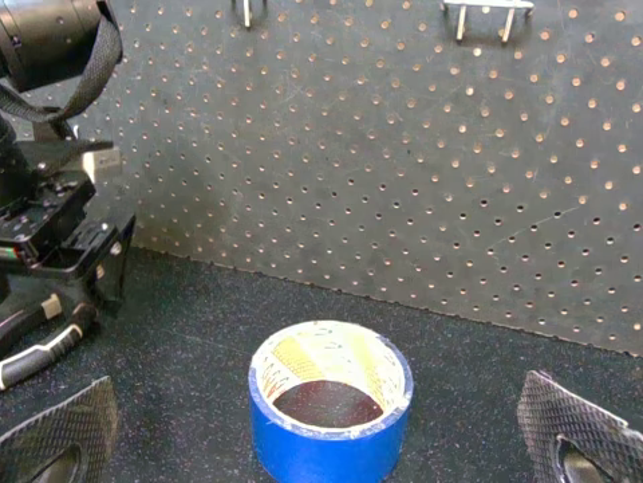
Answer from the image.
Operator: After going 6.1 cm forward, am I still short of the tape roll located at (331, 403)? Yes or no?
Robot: yes
